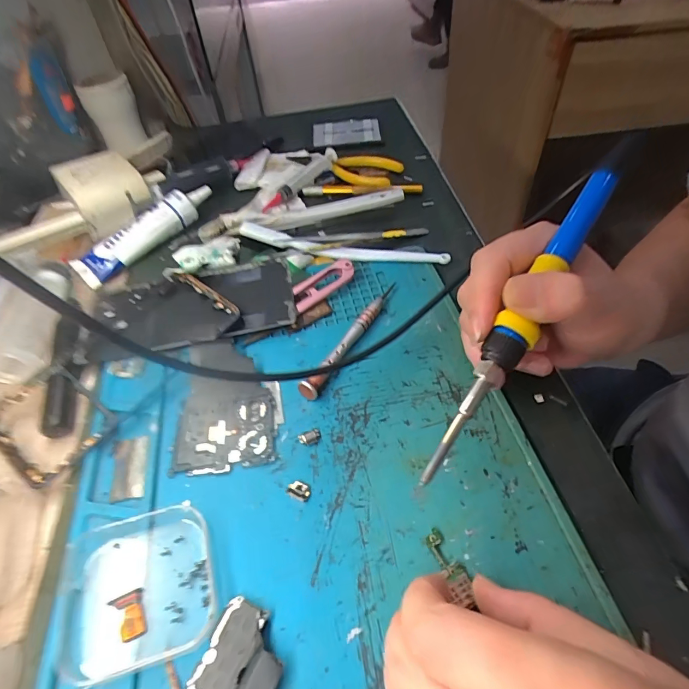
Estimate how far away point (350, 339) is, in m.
0.287
